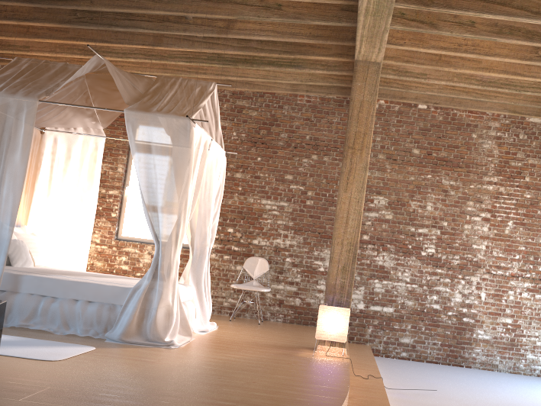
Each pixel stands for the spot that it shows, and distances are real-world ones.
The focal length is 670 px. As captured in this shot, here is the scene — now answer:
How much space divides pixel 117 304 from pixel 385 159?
4812mm

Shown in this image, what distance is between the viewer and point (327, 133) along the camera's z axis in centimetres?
982

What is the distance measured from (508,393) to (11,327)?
534 centimetres

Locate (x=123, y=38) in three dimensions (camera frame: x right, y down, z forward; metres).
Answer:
(-1.75, -1.95, 8.34)

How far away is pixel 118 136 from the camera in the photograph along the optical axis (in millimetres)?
10133

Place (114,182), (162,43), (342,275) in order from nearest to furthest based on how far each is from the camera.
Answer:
(342,275)
(162,43)
(114,182)

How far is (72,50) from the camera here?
9017 mm

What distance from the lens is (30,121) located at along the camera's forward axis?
21.4 ft

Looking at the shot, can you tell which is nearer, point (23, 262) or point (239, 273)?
point (23, 262)

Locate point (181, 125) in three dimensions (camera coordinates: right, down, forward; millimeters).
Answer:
(-816, -715, 6401)

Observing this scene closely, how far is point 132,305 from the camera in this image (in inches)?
244

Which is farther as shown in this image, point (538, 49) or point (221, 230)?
point (221, 230)

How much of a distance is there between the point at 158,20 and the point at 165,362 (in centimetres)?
406

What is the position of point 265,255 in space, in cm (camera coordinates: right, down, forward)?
(-6, 76, 975)

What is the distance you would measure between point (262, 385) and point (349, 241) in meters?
2.53

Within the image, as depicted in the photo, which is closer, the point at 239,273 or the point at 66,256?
the point at 66,256

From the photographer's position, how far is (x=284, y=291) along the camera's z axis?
9673mm

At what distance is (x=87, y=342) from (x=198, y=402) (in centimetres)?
218

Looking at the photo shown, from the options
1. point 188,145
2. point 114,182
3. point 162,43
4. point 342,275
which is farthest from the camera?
point 114,182

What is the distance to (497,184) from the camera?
9.49m

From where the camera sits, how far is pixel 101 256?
1000 centimetres

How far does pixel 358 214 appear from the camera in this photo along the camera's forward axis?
7.04 meters

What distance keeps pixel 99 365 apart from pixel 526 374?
6593 millimetres
